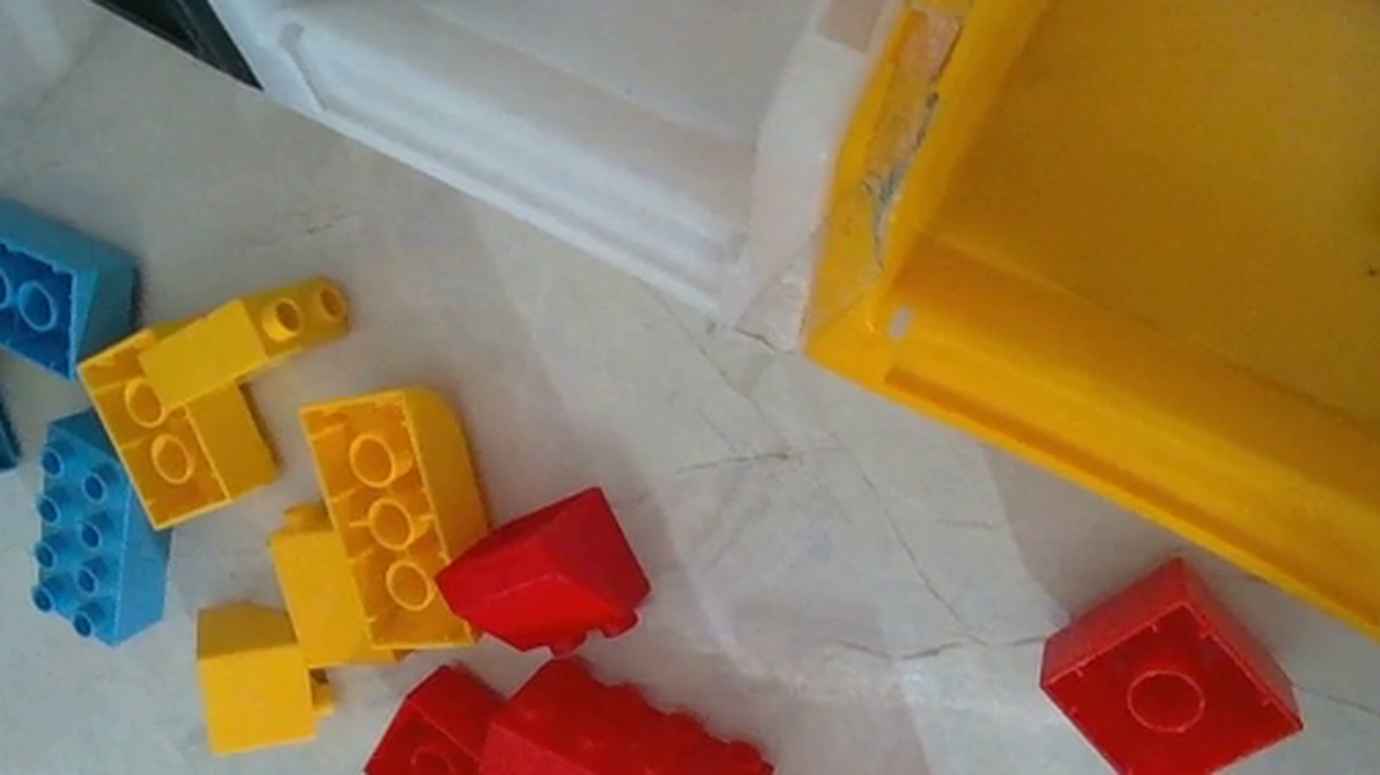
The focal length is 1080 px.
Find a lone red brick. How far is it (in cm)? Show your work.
Pixel: (1167, 677)
Edges: (1098, 750), (1242, 624)
Apparent size = √((1242 - 1098)² + (750 - 624)²) = 191 px
Real size ≈ 3.5 cm
Distance = focal length × real size / apparent size = 1080 × 3.5 / 191 = 19.8 cm
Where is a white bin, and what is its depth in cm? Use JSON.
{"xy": [543, 1], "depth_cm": 21.8}
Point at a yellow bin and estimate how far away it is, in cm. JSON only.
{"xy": [1173, 190], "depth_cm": 18.6}
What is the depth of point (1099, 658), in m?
0.20
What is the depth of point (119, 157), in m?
0.28
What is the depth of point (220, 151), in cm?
26.7
